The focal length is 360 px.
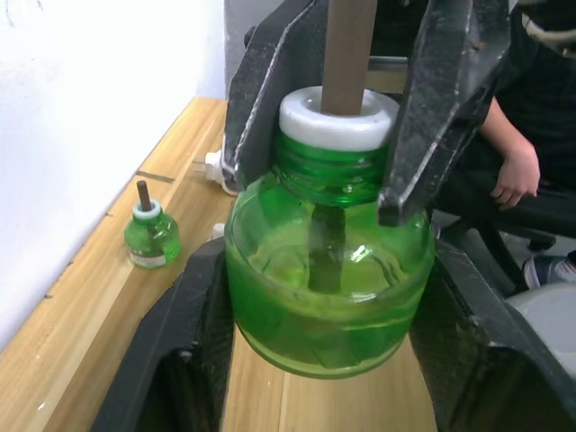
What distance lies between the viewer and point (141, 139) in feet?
1.312

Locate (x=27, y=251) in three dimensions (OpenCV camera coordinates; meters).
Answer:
(-0.181, 0.028, 0.251)

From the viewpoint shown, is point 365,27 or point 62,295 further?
point 62,295

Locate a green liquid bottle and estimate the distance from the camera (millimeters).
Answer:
(328, 296), 65 millimeters

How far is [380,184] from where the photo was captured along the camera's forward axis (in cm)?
6.4

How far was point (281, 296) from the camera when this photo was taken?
6.4cm

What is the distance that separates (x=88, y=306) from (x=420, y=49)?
0.281 meters

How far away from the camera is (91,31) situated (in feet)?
0.943

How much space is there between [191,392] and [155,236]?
0.237m

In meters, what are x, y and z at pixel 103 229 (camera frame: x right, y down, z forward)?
(-0.165, 0.015, 0.324)

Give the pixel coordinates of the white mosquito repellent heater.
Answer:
(214, 169)

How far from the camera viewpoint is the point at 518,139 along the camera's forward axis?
0.774 metres

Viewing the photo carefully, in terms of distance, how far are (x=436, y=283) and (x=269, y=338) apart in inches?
1.39

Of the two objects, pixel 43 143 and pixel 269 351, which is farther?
pixel 43 143

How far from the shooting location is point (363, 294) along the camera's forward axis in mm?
66

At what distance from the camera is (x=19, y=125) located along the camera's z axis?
0.750 ft

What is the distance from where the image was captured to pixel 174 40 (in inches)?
17.71

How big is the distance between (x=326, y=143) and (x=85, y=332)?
0.849ft

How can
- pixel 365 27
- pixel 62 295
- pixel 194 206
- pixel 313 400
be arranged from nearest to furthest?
1. pixel 365 27
2. pixel 313 400
3. pixel 62 295
4. pixel 194 206
